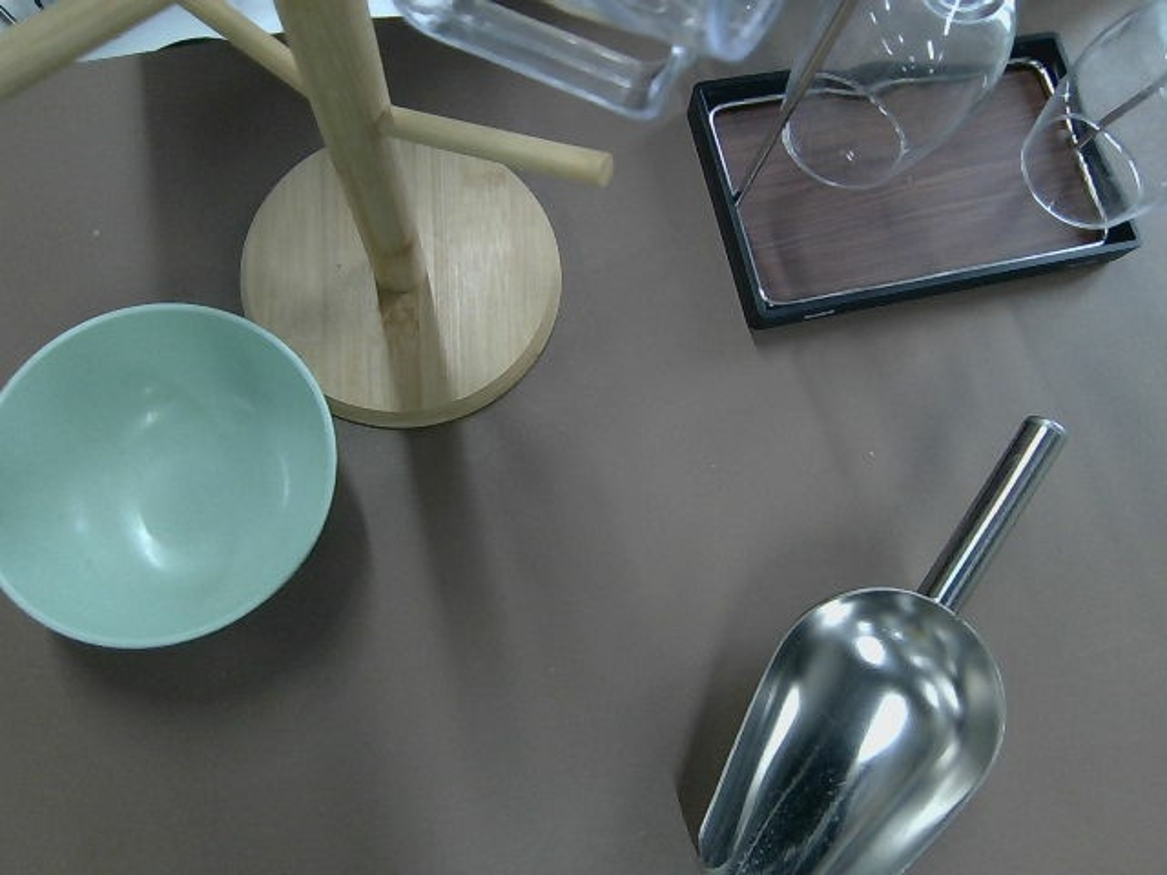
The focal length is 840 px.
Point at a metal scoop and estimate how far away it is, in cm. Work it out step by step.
Location: (872, 728)
Edge pixels: (805, 615), (1004, 697)
Size in pixels = √((1004 - 805)² + (697 - 615)²) = 215 px
True size ≈ 8.4 cm
Distance = focal length · true size / size in pixels = 840 · 8.4 / 215 = 32.8 cm
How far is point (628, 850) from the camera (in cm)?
35.3
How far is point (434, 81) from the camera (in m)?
0.434
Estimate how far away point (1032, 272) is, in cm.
43.2
